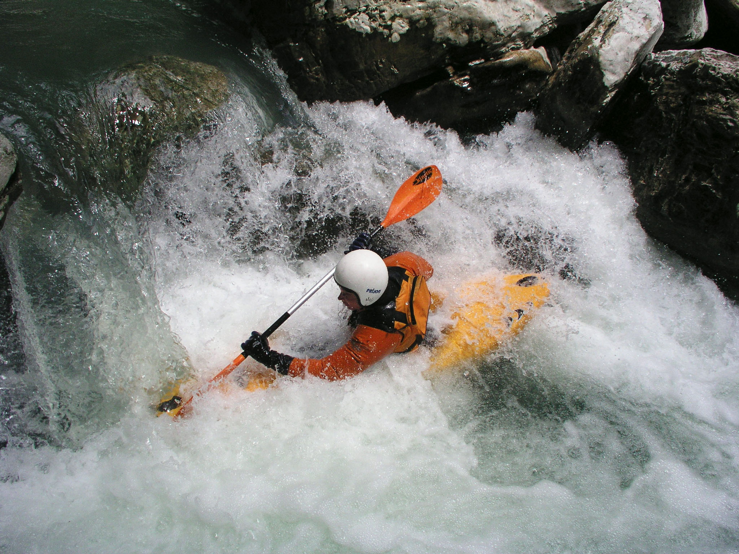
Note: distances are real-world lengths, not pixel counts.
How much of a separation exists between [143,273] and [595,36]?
14.6ft

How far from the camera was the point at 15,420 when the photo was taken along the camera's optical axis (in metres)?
2.45

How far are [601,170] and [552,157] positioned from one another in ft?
1.59

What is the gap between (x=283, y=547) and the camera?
2236mm

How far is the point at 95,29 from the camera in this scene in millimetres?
3814

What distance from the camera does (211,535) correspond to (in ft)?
7.41

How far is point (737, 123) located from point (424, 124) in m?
2.58

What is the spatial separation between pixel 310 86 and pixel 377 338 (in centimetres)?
304

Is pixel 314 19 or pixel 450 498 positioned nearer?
pixel 450 498

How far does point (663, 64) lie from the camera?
386 centimetres

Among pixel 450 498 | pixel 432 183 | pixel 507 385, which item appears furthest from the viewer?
pixel 432 183

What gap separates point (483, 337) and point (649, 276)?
190cm

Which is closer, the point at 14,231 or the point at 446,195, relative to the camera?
the point at 14,231

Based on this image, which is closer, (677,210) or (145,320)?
(145,320)

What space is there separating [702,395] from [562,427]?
3.66 ft

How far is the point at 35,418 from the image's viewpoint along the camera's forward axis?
2.48 metres

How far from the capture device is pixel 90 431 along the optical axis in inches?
101

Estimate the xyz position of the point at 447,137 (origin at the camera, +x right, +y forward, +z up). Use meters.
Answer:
(0.81, 4.44, 1.44)

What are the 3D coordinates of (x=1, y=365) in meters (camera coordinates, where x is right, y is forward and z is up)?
(-2.11, 2.46, -0.51)

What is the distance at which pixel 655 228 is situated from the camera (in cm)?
390

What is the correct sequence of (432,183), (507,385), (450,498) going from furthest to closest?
1. (432,183)
2. (507,385)
3. (450,498)

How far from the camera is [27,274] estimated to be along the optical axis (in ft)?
8.73

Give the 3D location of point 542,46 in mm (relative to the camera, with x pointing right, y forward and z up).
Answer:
(1844, 4578, 2460)
